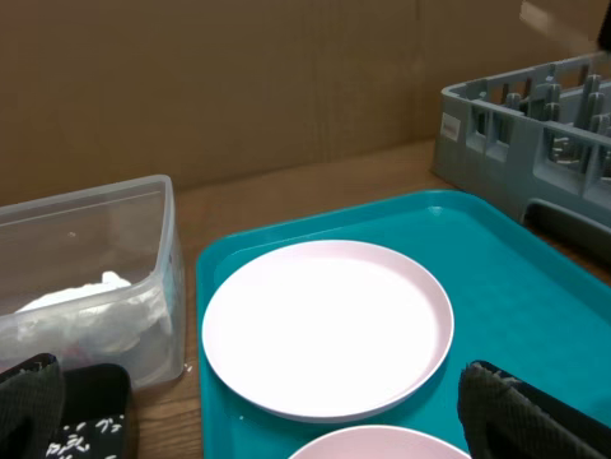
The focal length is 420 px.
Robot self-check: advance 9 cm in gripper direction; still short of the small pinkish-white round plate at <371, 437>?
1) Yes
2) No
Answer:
2
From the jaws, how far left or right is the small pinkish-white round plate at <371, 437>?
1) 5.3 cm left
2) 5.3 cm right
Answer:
2
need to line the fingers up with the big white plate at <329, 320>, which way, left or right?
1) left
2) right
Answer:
2
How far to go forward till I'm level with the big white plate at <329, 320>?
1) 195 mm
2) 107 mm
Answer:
1
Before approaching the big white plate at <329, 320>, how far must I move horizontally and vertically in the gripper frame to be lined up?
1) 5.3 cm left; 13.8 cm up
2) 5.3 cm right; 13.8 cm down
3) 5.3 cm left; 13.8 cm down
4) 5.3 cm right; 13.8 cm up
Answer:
2
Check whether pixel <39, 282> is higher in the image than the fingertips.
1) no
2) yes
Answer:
2
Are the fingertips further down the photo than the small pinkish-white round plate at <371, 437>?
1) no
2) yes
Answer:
1
